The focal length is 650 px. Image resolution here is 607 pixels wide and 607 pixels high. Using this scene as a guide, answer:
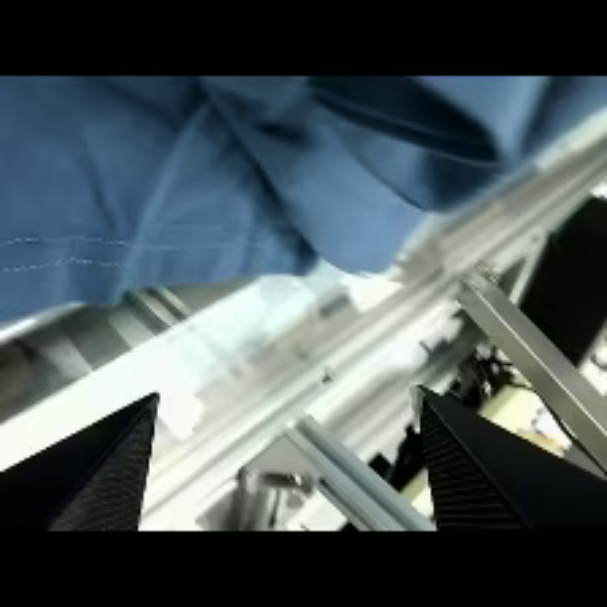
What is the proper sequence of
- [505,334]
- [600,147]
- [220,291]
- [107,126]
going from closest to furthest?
[107,126] < [220,291] < [505,334] < [600,147]

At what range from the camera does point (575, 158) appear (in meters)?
0.545

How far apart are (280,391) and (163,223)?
0.483 ft

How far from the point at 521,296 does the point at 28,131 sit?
48.3cm

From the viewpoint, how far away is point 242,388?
12.34 inches

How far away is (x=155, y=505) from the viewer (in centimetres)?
30.7

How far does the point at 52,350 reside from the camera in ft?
0.681

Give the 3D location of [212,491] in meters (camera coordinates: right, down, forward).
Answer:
(-0.035, 0.088, 0.322)

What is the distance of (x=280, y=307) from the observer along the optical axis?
0.956 feet

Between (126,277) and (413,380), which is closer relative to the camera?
(126,277)

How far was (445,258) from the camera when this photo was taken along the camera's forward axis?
17.09 inches

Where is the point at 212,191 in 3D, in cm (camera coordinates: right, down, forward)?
(-2.4, -4.3, 22.6)

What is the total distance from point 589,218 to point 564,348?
0.366ft

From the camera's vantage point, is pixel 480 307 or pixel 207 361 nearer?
pixel 207 361

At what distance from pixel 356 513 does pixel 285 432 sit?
5.3 centimetres

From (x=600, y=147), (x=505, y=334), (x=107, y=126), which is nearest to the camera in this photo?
(x=107, y=126)

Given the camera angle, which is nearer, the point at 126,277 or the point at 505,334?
the point at 126,277

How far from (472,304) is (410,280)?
0.051 m

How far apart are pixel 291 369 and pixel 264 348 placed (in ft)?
0.141

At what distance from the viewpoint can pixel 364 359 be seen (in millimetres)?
384

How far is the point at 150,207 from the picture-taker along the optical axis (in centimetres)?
20.9

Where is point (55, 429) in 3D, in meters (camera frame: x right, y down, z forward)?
(-0.078, 0.040, 0.224)

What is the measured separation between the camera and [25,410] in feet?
0.684
